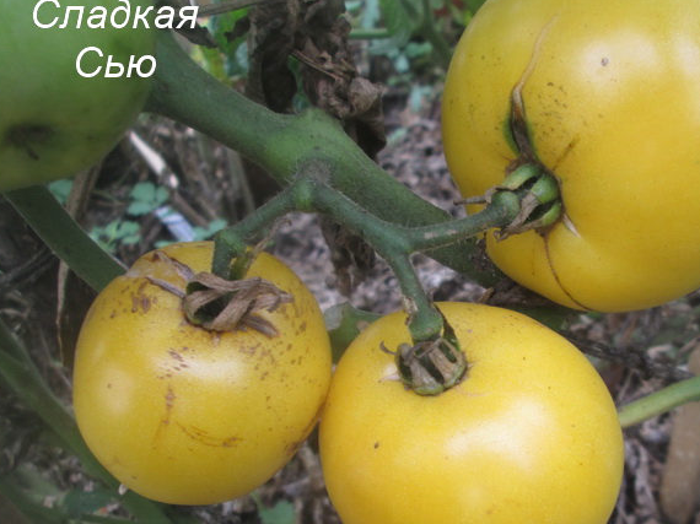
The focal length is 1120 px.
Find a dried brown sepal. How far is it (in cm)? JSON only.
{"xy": [224, 300], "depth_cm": 24.8}
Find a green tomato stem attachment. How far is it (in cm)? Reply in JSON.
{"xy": [529, 199], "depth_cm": 25.2}
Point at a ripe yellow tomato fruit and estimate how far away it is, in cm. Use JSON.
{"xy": [472, 455], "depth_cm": 24.4}
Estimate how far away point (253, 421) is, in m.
0.253
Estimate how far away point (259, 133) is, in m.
0.269
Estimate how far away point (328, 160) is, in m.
0.274
